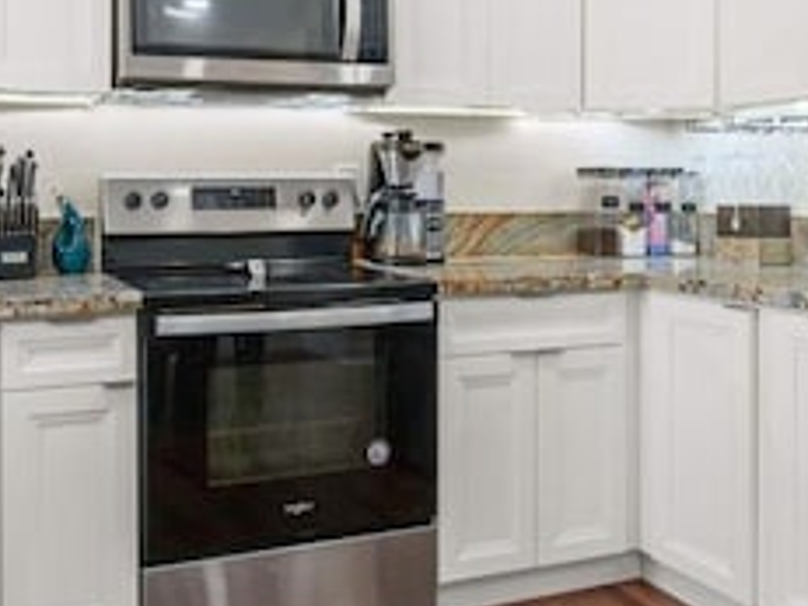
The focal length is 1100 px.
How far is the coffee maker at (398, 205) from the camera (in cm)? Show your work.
Endpoints: (405, 130), (401, 265)
Physical size: about 40.3 cm
Size in pixels = sqrt((405 - 401)^2 + (265 - 130)^2) = 135 px
Distance from the camera = focal length * physical size / size in pixels = 1100 * 40.3 / 135 = 328.4 cm
